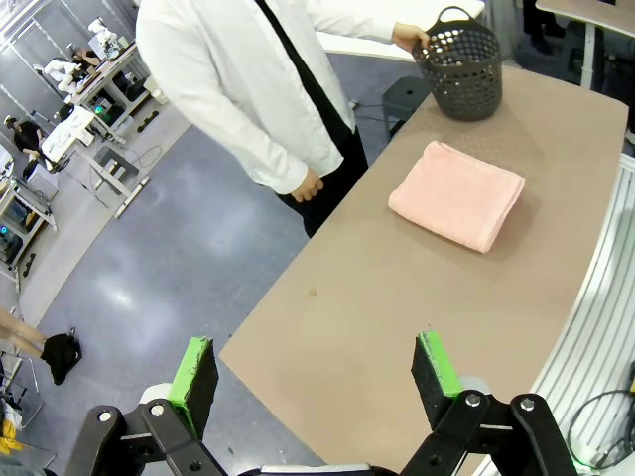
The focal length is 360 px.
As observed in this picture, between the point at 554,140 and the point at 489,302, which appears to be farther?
the point at 554,140

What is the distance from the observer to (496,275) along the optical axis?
66.0 centimetres

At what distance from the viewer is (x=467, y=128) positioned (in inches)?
34.46

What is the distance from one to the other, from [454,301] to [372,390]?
0.234 metres

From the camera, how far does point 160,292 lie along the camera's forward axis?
7.354 ft

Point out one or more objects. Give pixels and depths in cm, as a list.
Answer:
- towel (457, 194): 72.8 cm

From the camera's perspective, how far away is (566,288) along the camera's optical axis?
58.7 cm

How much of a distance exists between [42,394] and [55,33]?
5.454m

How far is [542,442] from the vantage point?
7.1 cm

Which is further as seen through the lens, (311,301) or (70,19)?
(70,19)

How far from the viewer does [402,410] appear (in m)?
0.598

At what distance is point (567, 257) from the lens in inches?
24.16

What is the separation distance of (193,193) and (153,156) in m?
1.054

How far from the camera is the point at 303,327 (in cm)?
76.1

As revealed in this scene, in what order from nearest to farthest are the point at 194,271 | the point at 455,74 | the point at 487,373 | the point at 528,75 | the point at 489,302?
1. the point at 487,373
2. the point at 489,302
3. the point at 455,74
4. the point at 528,75
5. the point at 194,271

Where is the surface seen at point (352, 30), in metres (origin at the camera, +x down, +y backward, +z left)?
(-0.551, -0.812, -0.094)

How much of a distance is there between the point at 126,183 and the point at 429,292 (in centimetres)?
335.8

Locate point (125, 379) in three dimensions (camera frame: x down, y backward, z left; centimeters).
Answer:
(86.4, -196.3, 121.8)
